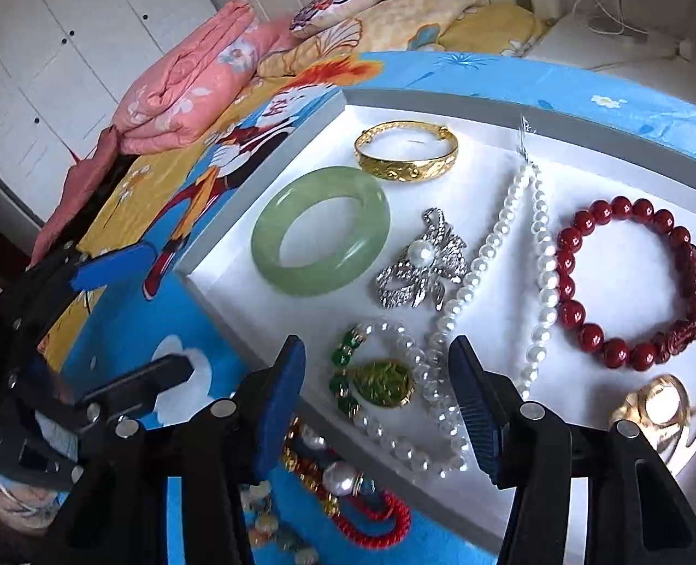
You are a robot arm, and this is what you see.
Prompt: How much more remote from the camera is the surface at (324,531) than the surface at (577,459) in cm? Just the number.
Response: 5.1

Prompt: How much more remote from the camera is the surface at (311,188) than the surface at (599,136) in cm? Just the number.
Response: 7.7

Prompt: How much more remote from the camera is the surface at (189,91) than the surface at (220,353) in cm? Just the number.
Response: 61.1

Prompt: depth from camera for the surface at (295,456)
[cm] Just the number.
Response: 12.8

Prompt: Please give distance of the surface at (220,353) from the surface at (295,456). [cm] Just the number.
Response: 8.0

